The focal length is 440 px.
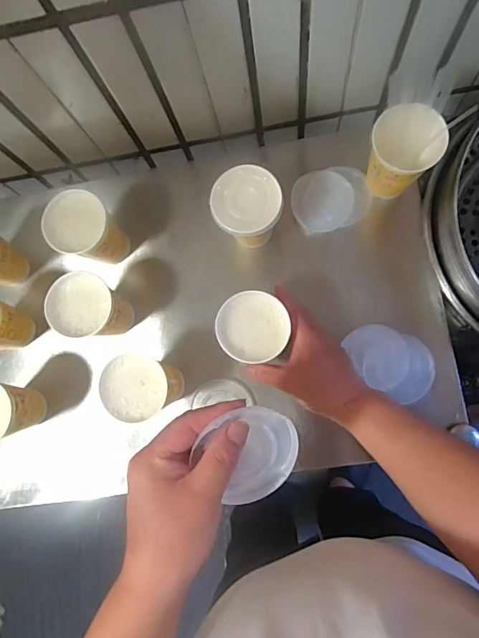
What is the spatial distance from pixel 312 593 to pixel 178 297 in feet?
1.25

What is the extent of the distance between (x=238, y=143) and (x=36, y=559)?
1.43m

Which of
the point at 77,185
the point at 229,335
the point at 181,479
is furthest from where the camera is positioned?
the point at 77,185

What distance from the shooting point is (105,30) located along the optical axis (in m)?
0.50

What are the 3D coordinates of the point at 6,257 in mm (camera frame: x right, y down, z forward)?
(-295, -77, 553)

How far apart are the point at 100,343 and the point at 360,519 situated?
0.77m

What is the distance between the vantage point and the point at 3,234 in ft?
2.04

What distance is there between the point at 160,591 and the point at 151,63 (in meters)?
0.50

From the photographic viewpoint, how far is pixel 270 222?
18.86 inches

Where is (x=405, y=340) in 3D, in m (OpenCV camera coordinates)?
(0.196, 0.025, 0.517)

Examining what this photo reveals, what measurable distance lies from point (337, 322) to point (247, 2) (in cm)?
35.4

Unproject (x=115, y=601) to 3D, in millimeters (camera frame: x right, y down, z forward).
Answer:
(-82, 187, 290)

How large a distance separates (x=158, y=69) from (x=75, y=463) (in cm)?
51.3

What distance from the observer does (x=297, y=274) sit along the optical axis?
0.57m

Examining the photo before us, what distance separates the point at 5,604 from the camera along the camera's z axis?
4.249 feet

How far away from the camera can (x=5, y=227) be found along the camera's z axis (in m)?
0.63

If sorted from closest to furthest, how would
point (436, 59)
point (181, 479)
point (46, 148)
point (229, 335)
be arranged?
point (181, 479) < point (229, 335) < point (436, 59) < point (46, 148)

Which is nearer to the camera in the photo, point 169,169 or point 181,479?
point 181,479

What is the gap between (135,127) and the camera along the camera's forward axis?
0.60 metres

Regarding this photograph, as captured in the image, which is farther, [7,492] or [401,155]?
[7,492]

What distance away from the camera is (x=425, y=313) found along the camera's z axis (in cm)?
53.6

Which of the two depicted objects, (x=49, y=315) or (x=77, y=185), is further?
(x=77, y=185)

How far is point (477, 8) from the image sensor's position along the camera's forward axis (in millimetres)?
469
